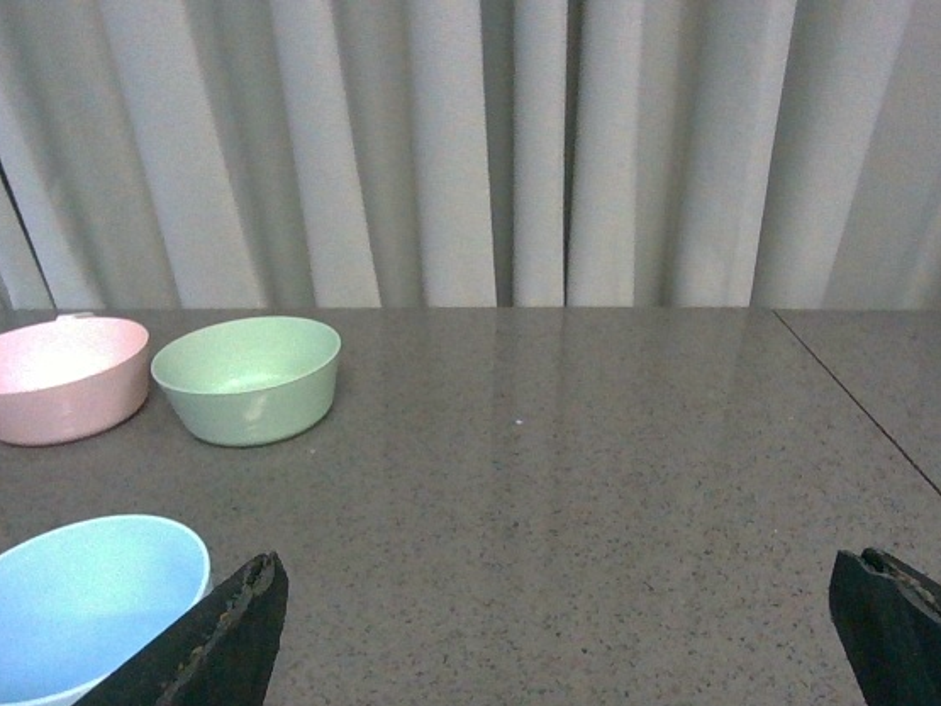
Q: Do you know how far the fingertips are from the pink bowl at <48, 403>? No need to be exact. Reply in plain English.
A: 408 mm.
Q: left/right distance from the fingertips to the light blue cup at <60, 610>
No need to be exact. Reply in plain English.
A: Close to 157 mm to the left.
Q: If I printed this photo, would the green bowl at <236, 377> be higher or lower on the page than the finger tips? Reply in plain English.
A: The green bowl at <236, 377> is higher in the photo.
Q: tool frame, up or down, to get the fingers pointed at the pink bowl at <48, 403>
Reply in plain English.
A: To aim directly at the pink bowl at <48, 403>, the end effector must shift, in its own frame, down.
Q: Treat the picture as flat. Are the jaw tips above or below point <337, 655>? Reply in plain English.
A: The jaw tips appear above point <337, 655> in the picture.
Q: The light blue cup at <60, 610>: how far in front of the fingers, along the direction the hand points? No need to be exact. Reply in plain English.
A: Estimated 93 mm.
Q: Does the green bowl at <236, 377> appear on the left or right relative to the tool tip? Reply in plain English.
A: Hmm, left.
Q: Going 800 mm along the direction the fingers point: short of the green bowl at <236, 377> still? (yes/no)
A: No
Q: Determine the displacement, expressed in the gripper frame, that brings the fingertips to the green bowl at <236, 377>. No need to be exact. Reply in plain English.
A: It's 188 mm to the left, 150 mm down and 358 mm forward in the gripper's frame.
